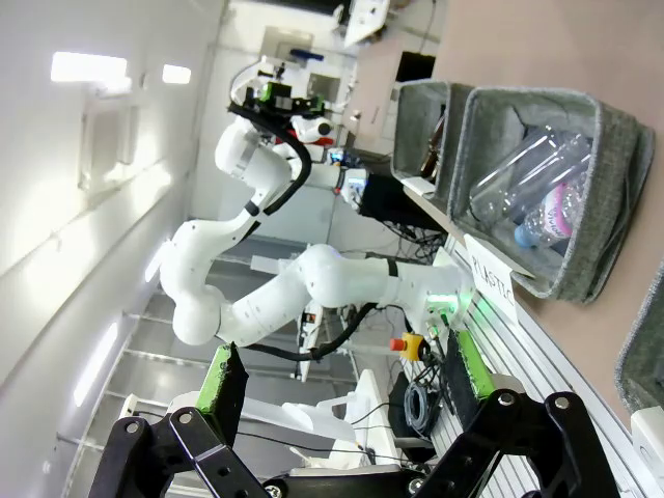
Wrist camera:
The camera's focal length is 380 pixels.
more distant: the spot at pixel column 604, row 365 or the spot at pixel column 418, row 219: The spot at pixel column 418, row 219
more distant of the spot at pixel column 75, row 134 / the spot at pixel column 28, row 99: The spot at pixel column 75, row 134
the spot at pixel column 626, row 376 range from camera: 0.24 metres
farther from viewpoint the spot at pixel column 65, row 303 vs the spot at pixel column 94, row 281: The spot at pixel column 94, row 281
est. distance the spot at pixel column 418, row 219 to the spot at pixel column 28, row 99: 2.16 metres
